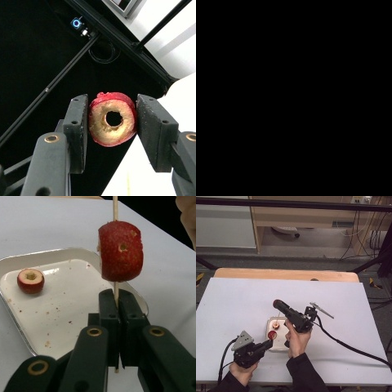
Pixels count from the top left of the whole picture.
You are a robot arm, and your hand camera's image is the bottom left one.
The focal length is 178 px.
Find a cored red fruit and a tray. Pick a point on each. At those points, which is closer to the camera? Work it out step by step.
Cored red fruit: pixel (120, 251), depth ≈ 8.2 cm
Tray: pixel (5, 264), depth ≈ 21.0 cm
Comparison: 8.2 < 21.0
Closer to the camera: cored red fruit
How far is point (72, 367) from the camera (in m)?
0.054
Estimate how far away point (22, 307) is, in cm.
18.7
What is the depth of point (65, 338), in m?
0.176
